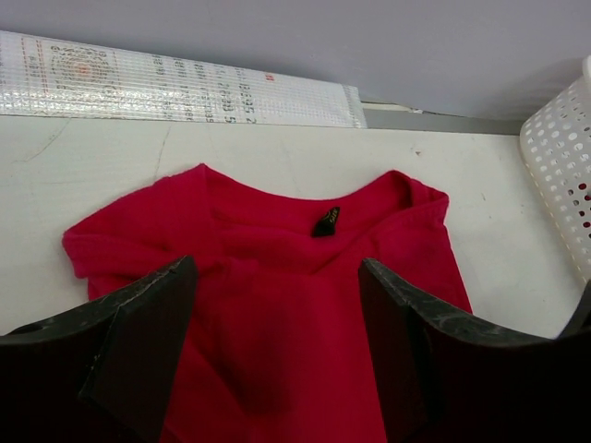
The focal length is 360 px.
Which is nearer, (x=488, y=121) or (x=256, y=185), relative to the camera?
(x=256, y=185)

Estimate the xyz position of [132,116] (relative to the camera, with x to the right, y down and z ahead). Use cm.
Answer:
(-8.3, -5.7, 19.1)

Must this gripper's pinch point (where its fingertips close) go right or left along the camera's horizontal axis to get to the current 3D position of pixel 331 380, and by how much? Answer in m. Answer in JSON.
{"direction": "right", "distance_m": 0.026}

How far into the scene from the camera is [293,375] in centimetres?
17.1

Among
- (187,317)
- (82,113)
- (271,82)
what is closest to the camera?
(187,317)

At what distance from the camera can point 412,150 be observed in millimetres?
293

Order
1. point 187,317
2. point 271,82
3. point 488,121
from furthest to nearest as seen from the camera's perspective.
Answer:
point 488,121, point 271,82, point 187,317

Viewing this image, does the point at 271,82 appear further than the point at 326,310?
Yes

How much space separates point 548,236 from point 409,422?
34.6cm

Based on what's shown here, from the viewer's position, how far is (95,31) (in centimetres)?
19.4

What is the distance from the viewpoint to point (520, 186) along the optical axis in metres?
0.358

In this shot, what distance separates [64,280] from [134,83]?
0.115m

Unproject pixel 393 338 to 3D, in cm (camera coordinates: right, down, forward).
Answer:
(2.9, 3.2, 10.1)

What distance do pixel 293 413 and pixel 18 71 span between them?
208mm

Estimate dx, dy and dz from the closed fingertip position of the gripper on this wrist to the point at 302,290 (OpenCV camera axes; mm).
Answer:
(13, 17, 41)

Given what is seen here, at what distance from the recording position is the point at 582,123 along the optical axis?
33.0cm

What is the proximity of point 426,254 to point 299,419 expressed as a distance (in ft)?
0.455

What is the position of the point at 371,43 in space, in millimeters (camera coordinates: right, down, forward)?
(61, -134, 265)

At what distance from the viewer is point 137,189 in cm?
17.4

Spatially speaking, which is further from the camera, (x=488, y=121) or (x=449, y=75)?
(x=488, y=121)

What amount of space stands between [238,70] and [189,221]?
0.412ft

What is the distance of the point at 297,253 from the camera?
0.197 meters

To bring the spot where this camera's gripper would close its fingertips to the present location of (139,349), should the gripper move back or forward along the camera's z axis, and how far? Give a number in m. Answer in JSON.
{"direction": "back", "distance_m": 0.051}

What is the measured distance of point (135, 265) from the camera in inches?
6.14

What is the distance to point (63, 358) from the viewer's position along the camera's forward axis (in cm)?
6.6

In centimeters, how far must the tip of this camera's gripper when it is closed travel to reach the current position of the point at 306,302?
4.8

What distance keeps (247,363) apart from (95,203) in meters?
0.100
